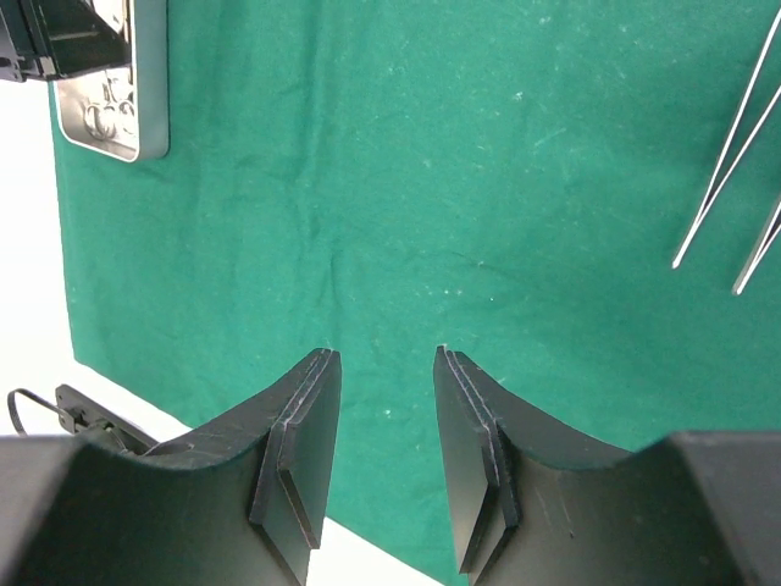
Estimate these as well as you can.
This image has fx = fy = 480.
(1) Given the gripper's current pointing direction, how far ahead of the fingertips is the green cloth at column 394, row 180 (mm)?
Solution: 171 mm
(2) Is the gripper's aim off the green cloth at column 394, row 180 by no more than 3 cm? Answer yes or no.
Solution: no
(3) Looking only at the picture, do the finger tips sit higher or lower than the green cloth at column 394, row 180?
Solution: lower
